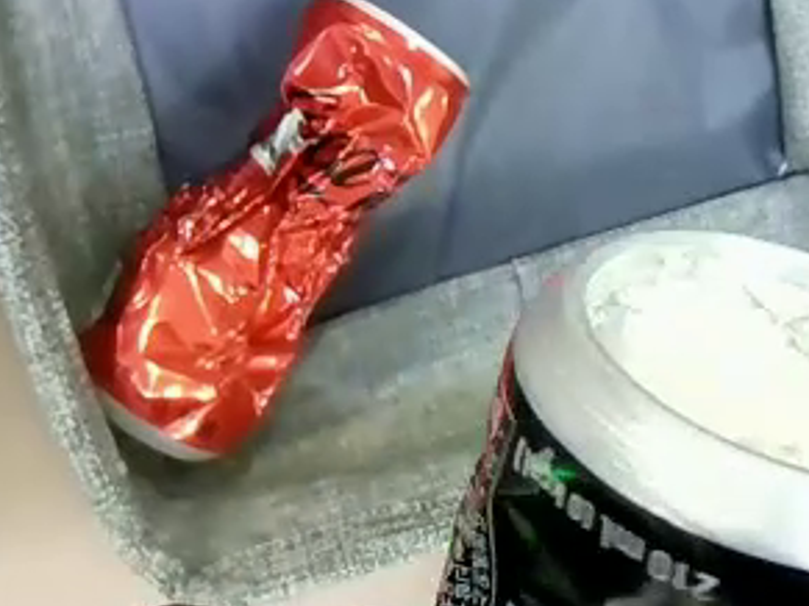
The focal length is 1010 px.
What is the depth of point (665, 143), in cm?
33.8
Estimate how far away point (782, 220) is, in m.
0.359
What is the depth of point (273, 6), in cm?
26.6
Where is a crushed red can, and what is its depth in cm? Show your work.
Pixel: (193, 346)
Opposite edges: (131, 433), (402, 22)
Size in the image = √((402 − 131)² + (433 − 22)²) = 492 px
Physical size ≈ 12.5 cm
Depth = focal length × physical size / size in the image = 1010 × 12.5 / 492 = 25.7 cm
